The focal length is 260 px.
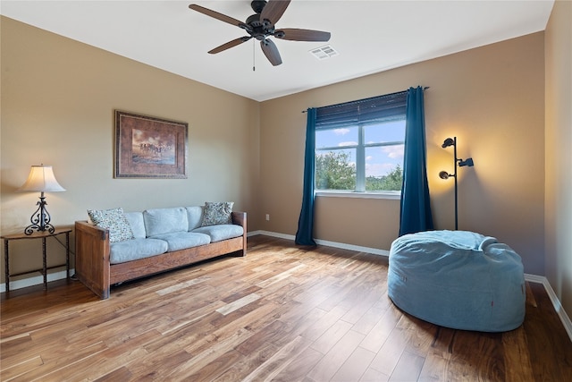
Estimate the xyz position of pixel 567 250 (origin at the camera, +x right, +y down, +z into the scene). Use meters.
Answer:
(2.20, 0.46, 2.03)

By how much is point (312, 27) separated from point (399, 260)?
2618 millimetres

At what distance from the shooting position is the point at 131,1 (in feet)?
8.09

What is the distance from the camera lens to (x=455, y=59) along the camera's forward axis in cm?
339

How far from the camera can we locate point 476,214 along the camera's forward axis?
327 centimetres

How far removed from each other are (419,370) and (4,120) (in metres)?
4.29

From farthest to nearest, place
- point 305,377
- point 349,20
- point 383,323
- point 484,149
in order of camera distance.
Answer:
1. point 484,149
2. point 349,20
3. point 383,323
4. point 305,377

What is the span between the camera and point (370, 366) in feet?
5.36

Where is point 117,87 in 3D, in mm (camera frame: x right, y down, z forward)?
(-2272, -1398, 3508)

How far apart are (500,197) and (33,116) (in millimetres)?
5439

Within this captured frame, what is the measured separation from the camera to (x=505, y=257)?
2.06 metres

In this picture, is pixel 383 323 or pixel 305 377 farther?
pixel 383 323

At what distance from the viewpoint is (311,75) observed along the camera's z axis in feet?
13.8

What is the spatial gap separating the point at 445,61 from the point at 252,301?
383 centimetres

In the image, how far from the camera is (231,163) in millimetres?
5055

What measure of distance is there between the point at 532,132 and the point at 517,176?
507 millimetres

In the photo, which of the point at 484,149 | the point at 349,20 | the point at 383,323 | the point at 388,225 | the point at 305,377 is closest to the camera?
the point at 305,377

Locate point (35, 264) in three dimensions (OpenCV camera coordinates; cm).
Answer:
(-280, 82, 290)

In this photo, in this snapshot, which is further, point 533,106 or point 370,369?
point 533,106

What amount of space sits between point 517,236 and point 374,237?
1705 mm

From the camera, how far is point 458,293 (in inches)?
80.5

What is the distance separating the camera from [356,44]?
3.20 m
